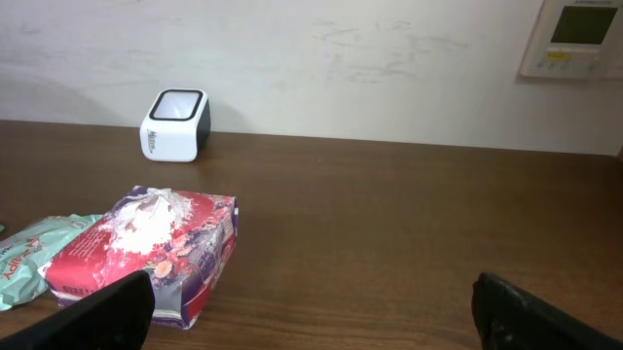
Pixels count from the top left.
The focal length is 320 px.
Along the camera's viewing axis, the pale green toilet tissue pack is 28.9 centimeters out.
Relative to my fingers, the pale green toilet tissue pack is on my left.
